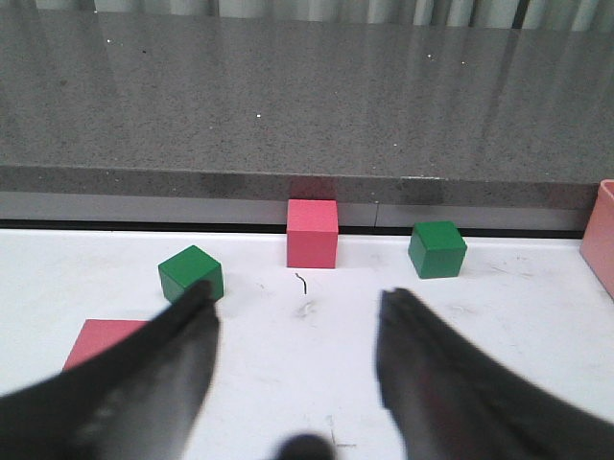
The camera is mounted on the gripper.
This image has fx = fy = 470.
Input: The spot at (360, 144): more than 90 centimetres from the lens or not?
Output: nope
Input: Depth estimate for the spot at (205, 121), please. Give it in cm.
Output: 66.4 centimetres
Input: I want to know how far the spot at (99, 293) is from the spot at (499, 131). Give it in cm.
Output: 56.3 centimetres
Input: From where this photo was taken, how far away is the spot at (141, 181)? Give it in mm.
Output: 573 millimetres
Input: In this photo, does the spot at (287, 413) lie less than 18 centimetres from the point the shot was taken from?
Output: nope
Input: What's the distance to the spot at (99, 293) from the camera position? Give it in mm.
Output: 529 millimetres
